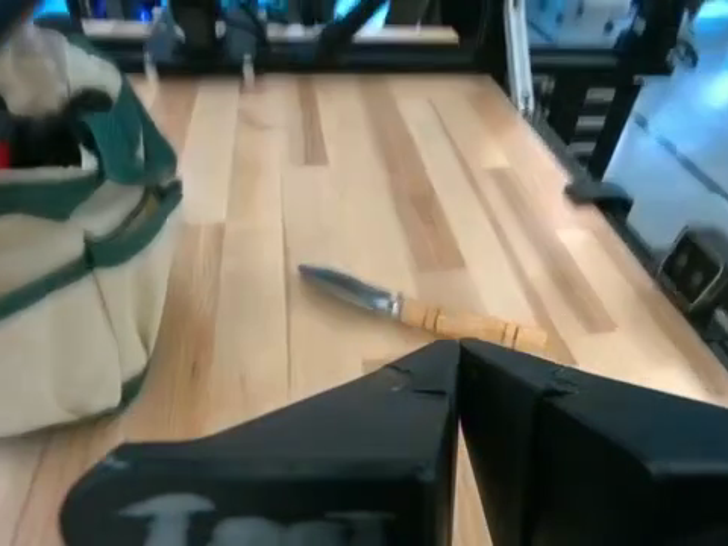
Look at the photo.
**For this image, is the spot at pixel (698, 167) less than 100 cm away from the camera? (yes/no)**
no

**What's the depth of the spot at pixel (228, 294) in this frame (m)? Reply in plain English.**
From the viewpoint of this photo, the spot at pixel (228, 294) is 0.338 m away.

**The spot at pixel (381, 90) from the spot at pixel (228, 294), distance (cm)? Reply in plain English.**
A straight line from the spot at pixel (381, 90) to the spot at pixel (228, 294) would be 36.2 cm long.

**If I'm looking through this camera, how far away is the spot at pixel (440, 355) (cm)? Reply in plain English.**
The camera is separated from the spot at pixel (440, 355) by 9.2 cm.

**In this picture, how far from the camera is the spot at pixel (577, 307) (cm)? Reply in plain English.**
The depth of the spot at pixel (577, 307) is 33.4 cm.

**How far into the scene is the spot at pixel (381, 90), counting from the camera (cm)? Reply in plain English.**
In this image, the depth of the spot at pixel (381, 90) is roughly 59.1 cm.

